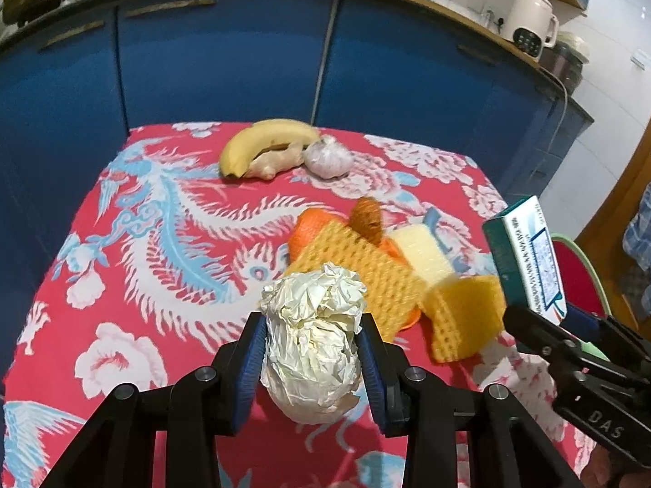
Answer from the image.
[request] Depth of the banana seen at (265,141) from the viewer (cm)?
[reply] I'd say 31.1 centimeters.
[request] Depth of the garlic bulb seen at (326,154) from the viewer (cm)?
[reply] I'd say 29.1 centimeters.
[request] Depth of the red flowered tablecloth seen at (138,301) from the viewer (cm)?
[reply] I'd say 18.0 centimeters.
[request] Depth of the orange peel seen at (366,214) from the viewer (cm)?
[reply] I'd say 18.0 centimeters.
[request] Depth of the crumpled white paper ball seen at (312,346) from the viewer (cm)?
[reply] I'd say 9.9 centimeters.
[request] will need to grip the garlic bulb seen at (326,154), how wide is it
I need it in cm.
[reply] My estimate is 5.0 centimeters.
